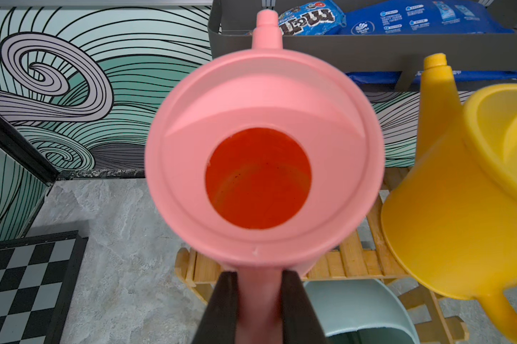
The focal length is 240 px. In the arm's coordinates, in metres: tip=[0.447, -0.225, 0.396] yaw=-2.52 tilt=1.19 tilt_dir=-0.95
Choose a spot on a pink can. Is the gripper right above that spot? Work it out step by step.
Pink can: pixel (262, 107)
Where the gripper would land: (258, 282)
Error right in the image ≈ 0.002 m
Error up in the image ≈ 0.055 m
Image right, in the arm's axes = (cos(yaw), sin(yaw)) = (cos(-2.52), sin(-2.52)) = (-0.813, -0.582)
Image up, in the arm's axes = (-sin(yaw), cos(yaw)) = (0.582, -0.813)
Move = error right · image right + error up · image up = 0.002 · (-0.813, -0.582) + 0.055 · (0.582, -0.813) = (0.030, -0.046) m
Goal = tip + move = (0.447, -0.225) + (0.030, -0.046) = (0.477, -0.271) m
Distance to move = √(0.030² + (-0.046)²) = 0.055 m
Lined up (within 0.02 m)? 0.055 ≥ 0.02, so no
